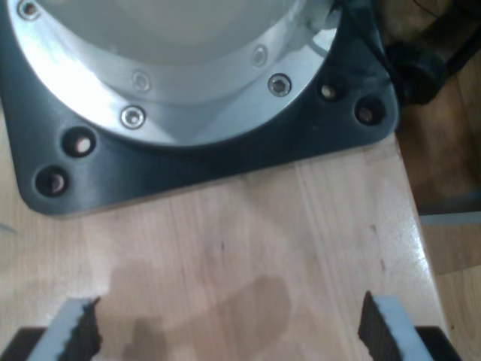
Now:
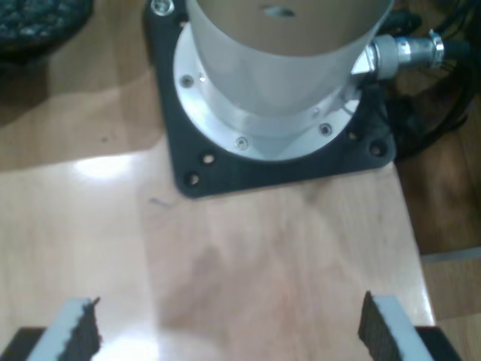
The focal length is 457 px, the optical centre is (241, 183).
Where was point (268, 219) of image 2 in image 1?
[191, 242]
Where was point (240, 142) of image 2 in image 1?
[129, 115]
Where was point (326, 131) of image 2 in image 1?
[282, 88]
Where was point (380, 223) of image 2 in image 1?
[376, 237]
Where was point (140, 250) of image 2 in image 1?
out of view
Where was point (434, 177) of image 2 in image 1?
[428, 119]
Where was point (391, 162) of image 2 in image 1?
[391, 133]
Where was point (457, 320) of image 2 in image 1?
[453, 275]
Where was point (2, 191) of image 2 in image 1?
out of view
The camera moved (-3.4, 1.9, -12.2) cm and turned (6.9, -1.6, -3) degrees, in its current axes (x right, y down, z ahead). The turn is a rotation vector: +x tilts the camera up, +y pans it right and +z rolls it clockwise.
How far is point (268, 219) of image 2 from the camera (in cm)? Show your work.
Same point in image 1: (191, 242)
Lens distortion: small
Corrected for the turn = (191, 242) rotated by (-6.9, 1.6, 3) degrees = (198, 296)
Shift in y = 296 - 219 = 77 px
Pixels from centre = 296 - 183 = 113 px
Depth = (focal length * move down - pixels from centre * move ahead) / shift = (457 * 1.9 - 113 * (-12.2)) / 77 = (868.3 - (-1378.6)) / 77 = 2246.9 / 77 = 29.2 cm
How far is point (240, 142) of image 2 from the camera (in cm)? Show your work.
Same point in image 1: (129, 115)
Lens distortion: small
Corrected for the turn = (129, 115) rotated by (-6.9, 1.6, 3) degrees = (146, 165)
Shift in x = 146 - 240 = -94 px
Pixels from centre = 146 - 241 = -95 px
Depth = (focal length * move right - pixels from centre * move ahead) / shift = (457 * (-3.4) - (-95) * (-12.2)) / (-94) = (-1553.8 - 1159) / (-94) = -2712.8 / (-94) = 28.9 cm
